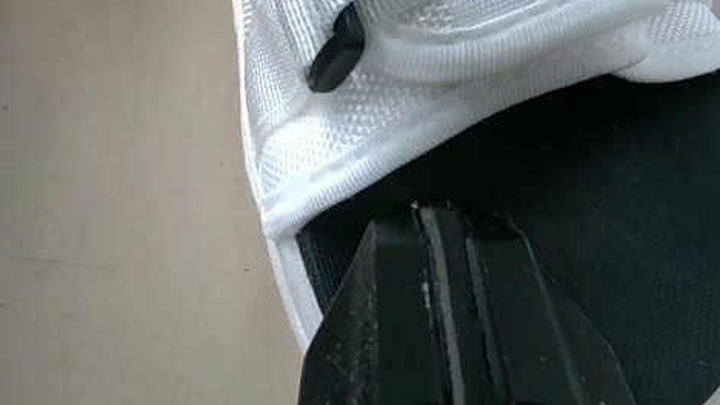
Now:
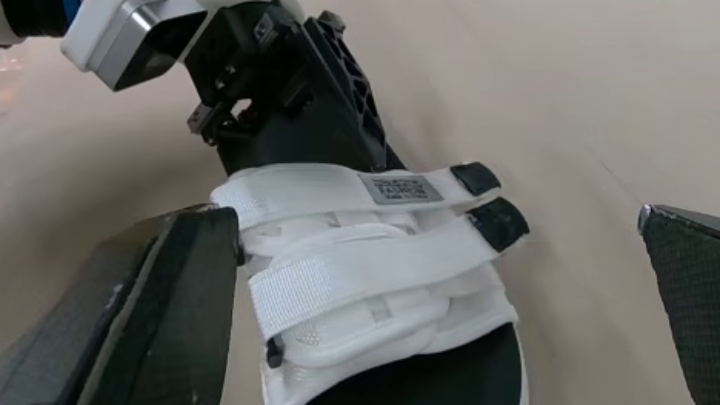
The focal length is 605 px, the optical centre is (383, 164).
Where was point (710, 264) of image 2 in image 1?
on the gripper
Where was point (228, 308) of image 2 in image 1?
on the gripper
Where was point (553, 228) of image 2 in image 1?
out of view
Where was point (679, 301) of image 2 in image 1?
on the gripper
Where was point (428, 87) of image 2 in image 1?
out of view
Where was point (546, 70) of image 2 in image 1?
out of view
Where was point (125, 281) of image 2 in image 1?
on the gripper
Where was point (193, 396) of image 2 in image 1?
on the gripper
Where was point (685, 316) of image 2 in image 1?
on the gripper
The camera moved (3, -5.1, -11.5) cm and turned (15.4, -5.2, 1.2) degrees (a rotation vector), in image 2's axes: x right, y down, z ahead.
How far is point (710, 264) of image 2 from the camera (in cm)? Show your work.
Match in image 1: it moves with the camera, so can't triangulate
Depth by eye ~ 8.2 cm
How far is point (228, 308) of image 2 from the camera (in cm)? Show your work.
Match in image 1: it moves with the camera, so can't triangulate
Depth by eye ~ 9.3 cm
